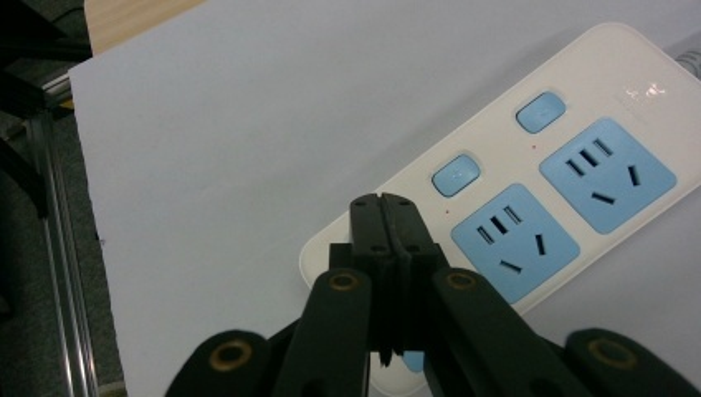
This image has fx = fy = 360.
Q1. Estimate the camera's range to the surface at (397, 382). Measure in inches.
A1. I'd estimate 4.8 in.

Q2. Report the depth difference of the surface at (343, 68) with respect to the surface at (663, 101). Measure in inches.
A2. by 2.6 in

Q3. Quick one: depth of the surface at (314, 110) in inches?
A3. 7.7 in.

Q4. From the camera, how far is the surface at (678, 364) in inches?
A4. 5.5 in from the camera.

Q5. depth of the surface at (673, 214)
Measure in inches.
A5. Somewhere near 5.9 in.

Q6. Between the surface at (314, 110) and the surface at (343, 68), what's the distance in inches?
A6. Best guess: 1.1 in.

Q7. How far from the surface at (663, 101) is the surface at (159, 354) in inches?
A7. That's roughly 9.8 in.

